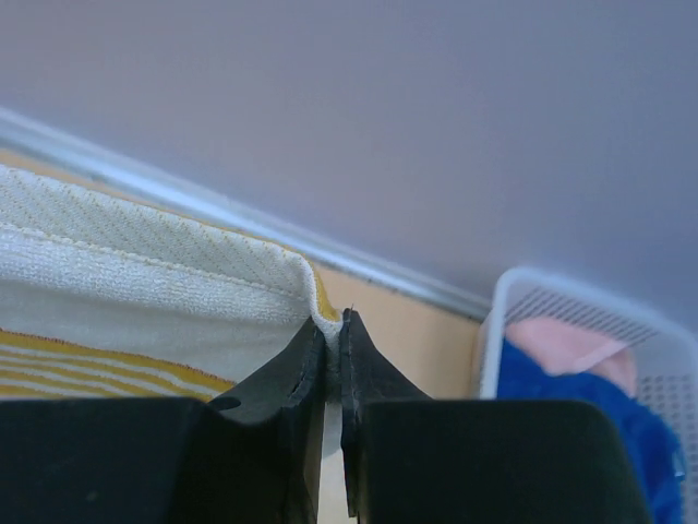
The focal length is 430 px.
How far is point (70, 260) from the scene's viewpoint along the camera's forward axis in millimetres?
147

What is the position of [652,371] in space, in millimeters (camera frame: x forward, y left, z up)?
(495, -351, -124)

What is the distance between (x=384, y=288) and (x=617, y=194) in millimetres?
268

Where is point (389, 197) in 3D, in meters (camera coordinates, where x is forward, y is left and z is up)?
(0.414, -0.037, 0.065)

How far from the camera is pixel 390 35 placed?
10.25 inches

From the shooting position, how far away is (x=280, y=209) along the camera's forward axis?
0.49 meters

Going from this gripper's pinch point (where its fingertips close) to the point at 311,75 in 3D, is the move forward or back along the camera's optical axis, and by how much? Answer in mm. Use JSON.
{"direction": "forward", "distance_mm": 155}

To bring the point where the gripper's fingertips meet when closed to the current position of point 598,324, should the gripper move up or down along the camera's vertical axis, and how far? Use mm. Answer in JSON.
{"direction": "down", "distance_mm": 50}

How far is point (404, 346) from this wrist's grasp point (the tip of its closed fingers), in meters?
0.37

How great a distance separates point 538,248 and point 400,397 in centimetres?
39.8

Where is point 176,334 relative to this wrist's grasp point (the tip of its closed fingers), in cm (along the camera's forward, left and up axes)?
(1.5, 6.2, -0.7)

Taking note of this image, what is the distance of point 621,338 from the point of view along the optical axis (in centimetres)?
50.4

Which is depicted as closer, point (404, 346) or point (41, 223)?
point (41, 223)

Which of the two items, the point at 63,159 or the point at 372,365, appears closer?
the point at 372,365

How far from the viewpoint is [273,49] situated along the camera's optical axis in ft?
0.96

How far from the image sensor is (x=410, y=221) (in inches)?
17.48

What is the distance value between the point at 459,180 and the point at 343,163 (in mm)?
103

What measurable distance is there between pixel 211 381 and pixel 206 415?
147 mm

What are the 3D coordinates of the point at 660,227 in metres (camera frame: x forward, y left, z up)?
(0.358, -0.260, 0.032)

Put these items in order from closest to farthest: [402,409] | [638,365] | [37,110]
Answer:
[402,409], [37,110], [638,365]

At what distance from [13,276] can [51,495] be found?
0.14 metres

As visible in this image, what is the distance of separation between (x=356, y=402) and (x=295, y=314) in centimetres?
8.4

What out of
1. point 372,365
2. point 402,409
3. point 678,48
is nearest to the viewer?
point 402,409

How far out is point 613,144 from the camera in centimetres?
29.2

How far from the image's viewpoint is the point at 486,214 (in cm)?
40.2

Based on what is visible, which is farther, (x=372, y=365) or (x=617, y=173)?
(x=617, y=173)

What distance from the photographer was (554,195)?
35.5 centimetres
